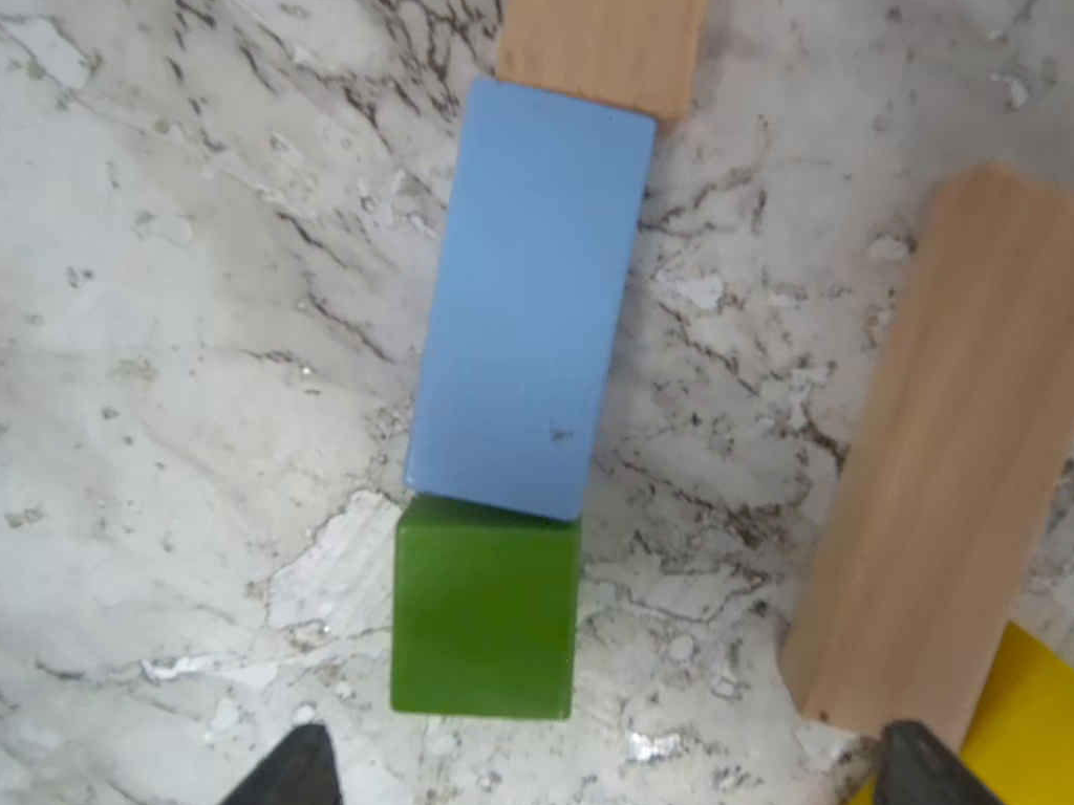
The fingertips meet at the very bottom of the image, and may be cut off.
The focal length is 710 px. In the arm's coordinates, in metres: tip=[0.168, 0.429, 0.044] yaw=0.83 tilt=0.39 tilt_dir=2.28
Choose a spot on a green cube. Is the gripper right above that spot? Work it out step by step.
Green cube: at (489, 568)
Going straight down, the gripper lands at: (585, 686)
Gap right in the picture ≈ -0.016 m
Gap up in the picture ≈ 0.019 m
Picture right, in the arm's axes = (cos(yaw), sin(yaw)) = (cos(0.83), sin(0.83)) = (0.675, 0.738)
Picture up, in the arm's axes = (-sin(yaw), cos(yaw)) = (-0.738, 0.675)
Move = gap right × picture right + gap up × picture up = -0.016 × (0.675, 0.738) + 0.019 × (-0.738, 0.675) = (-0.025, 0.001) m
Target = tip + move = (0.168, 0.429) + (-0.025, 0.001) = (0.143, 0.430) m
Distance to move = √((-0.025)² + 0.001²) = 0.025 m
Lined up (within 0.02 m)? 0.025 ≥ 0.02, so no
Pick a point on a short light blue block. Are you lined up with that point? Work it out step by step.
Short light blue block: at (552, 153)
Going straight down, the gripper lands at: (585, 686)
Gap right in the picture ≈ -0.006 m
Gap up in the picture ≈ 0.080 m
Picture right, in the arm's axes = (cos(yaw), sin(yaw)) = (cos(0.83), sin(0.83)) = (0.675, 0.738)
Picture up, in the arm's axes = (-sin(yaw), cos(yaw)) = (-0.738, 0.675)
Move = gap right × picture right + gap up × picture up = -0.006 × (0.675, 0.738) + 0.080 × (-0.738, 0.675) = (-0.063, 0.050) m
Target = tip + move = (0.168, 0.429) + (-0.063, 0.050) = (0.105, 0.479) m
Distance to move = √((-0.063)² + 0.050²) = 0.080 m
Lined up (within 0.02 m)? 0.080 ≥ 0.02, so no
